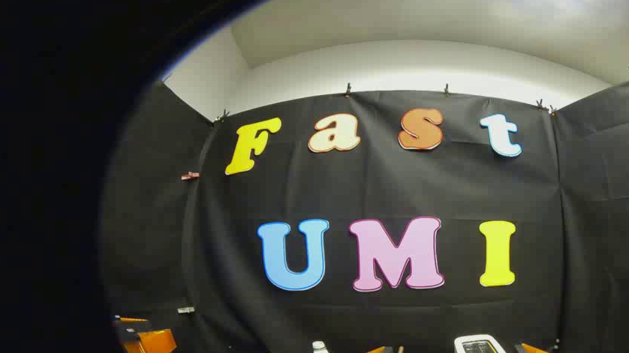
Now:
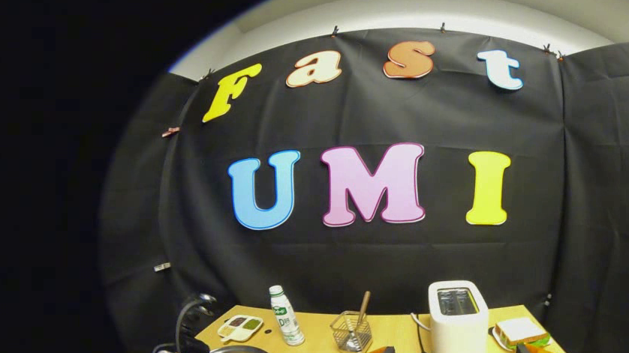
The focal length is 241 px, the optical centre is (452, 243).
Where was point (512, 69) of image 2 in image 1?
[511, 134]
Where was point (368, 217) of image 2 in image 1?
[394, 284]
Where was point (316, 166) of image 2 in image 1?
[345, 237]
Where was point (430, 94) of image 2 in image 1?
[442, 165]
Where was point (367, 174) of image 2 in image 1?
[392, 245]
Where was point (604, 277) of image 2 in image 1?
[606, 319]
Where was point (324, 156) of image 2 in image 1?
[352, 227]
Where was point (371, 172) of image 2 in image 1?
[395, 244]
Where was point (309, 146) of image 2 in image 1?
[337, 216]
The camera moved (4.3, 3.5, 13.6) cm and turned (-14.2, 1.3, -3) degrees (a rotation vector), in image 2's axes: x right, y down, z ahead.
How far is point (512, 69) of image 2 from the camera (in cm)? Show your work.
In image 1: (511, 134)
Lens distortion: too large to triangulate
Depth ≈ 80.0 cm
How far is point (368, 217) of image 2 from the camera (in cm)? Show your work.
In image 1: (394, 284)
Lens distortion: too large to triangulate
Depth ≈ 81.6 cm
